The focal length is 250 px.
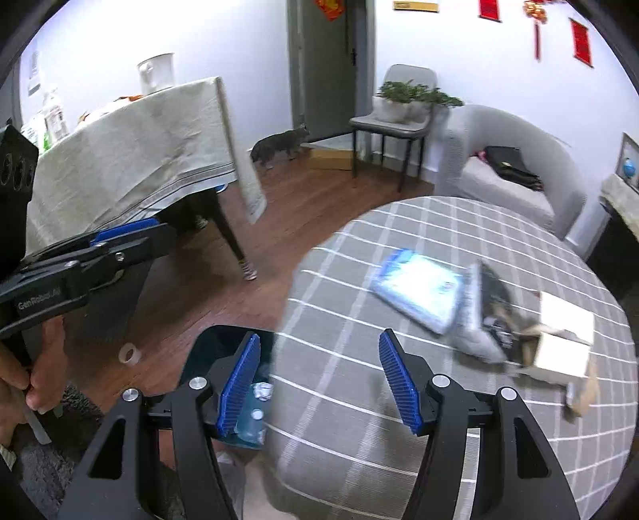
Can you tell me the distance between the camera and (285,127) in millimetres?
2037

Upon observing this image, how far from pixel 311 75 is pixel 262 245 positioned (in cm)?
189.2

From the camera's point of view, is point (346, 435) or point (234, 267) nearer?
point (346, 435)

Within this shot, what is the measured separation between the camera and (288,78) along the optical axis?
5.667 ft

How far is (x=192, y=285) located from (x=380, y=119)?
1.322 m

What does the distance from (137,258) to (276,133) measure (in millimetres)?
2295

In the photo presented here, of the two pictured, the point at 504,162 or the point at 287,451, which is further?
the point at 504,162

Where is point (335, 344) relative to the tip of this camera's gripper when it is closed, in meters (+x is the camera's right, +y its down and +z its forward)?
(0.011, 0.017, 0.040)

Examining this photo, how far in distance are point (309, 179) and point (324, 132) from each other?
3.800 ft

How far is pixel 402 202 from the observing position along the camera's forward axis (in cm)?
30.9

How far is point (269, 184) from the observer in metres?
1.550

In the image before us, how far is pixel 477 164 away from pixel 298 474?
4.190 feet

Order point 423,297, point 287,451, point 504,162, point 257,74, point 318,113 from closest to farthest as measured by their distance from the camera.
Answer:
point 287,451, point 423,297, point 504,162, point 257,74, point 318,113

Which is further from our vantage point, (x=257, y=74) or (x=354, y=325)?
(x=257, y=74)

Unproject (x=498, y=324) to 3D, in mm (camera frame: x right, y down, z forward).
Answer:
(124, 37, 133)

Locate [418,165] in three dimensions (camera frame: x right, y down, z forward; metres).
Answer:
(0.691, -0.727, 1.493)

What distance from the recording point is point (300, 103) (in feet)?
6.396

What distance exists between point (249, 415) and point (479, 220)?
0.672 m

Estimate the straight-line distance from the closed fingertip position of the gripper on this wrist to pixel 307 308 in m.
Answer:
0.064

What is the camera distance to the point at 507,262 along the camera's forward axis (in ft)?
0.737

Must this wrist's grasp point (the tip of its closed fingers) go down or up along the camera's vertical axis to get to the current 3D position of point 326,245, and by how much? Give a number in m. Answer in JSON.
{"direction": "up", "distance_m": 0.060}

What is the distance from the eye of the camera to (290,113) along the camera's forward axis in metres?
1.987

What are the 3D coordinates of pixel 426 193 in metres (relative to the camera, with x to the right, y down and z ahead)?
(0.693, -0.488, 1.414)

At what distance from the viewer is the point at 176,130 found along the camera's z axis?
424 mm

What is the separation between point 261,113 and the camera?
5.827 ft

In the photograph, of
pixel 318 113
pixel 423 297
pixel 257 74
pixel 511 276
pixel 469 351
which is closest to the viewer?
pixel 469 351

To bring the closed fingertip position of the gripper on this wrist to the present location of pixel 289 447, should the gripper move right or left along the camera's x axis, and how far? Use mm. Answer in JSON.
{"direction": "left", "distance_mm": 18}
